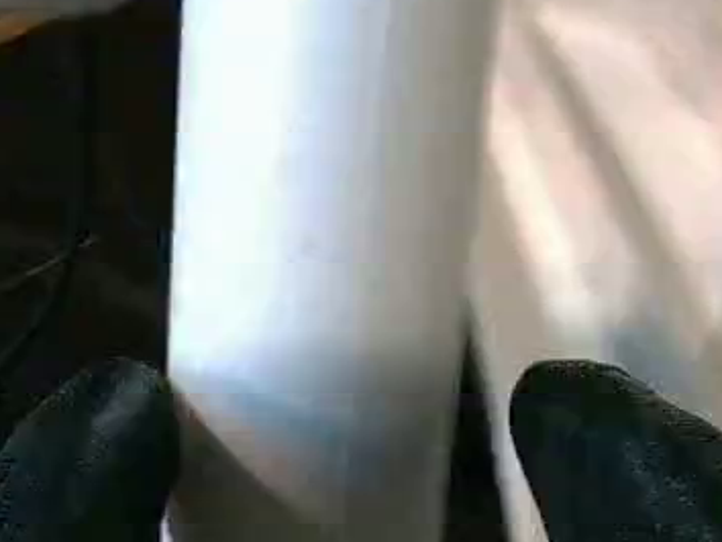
estimated depth of point (270, 288) = 88mm.
Euclidean point (270, 288)–point (243, 331) = 6mm.
point (266, 47) camera range = 87mm.
camera depth of point (272, 15) = 87mm.
point (223, 170) depth (from camera) = 90mm.
point (243, 331) camera range = 89mm.
point (315, 306) camera range = 87mm.
point (223, 170) ↔ point (272, 396) distance = 26mm.
